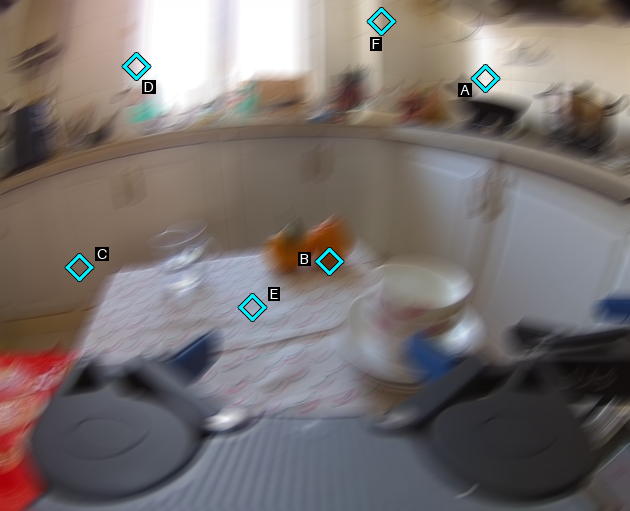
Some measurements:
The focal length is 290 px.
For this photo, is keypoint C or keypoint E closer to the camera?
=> keypoint E
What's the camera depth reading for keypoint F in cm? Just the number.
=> 123.0
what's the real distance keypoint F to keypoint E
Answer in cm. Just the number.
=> 173.7
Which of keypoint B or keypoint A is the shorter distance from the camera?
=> keypoint B
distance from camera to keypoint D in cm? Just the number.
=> 116.1
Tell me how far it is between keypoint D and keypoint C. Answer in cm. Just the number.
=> 115.4
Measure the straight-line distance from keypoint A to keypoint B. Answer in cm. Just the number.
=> 142.6
